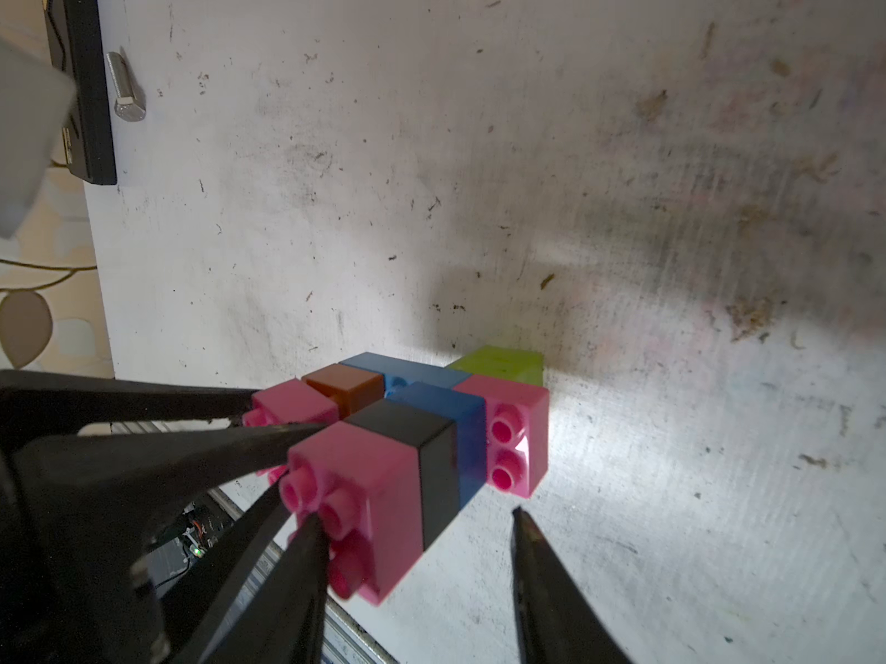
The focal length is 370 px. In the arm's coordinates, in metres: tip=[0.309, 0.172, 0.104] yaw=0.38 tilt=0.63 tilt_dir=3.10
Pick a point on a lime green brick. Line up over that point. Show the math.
Lime green brick: pixel (499, 366)
Spot straight below the gripper: (498, 449)
Offset right in the picture ≈ -0.015 m
Offset up in the picture ≈ 0.016 m
Picture right, in the arm's axes = (cos(yaw), sin(yaw)) = (cos(0.38), sin(0.38)) = (0.929, 0.371)
Picture up, in the arm's axes = (-sin(yaw), cos(yaw)) = (-0.371, 0.929)
Move = offset right × picture right + offset up × picture up = -0.015 × (0.929, 0.371) + 0.016 × (-0.371, 0.929) = (-0.020, 0.009) m
New position = tip + move = (0.309, 0.172) + (-0.020, 0.009) = (0.289, 0.181) m
Distance to move = √((-0.020)² + 0.009²) = 0.022 m
Lined up already (within 0.02 m)? 0.022 ≥ 0.02, so no
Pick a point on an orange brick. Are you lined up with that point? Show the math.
Orange brick: pixel (341, 382)
Spot straight below the gripper: (498, 449)
Offset right in the picture ≈ -0.067 m
Offset up in the picture ≈ 0.012 m
Picture right, in the arm's axes = (cos(yaw), sin(yaw)) = (cos(0.38), sin(0.38)) = (0.929, 0.371)
Picture up, in the arm's axes = (-sin(yaw), cos(yaw)) = (-0.371, 0.929)
Move = offset right × picture right + offset up × picture up = -0.067 × (0.929, 0.371) + 0.012 × (-0.371, 0.929) = (-0.067, -0.014) m
New position = tip + move = (0.309, 0.172) + (-0.067, -0.014) = (0.242, 0.158) m
Distance to move = √((-0.067)² + (-0.014)²) = 0.068 m
Lined up (within 0.02 m)? 0.068 ≥ 0.02, so no
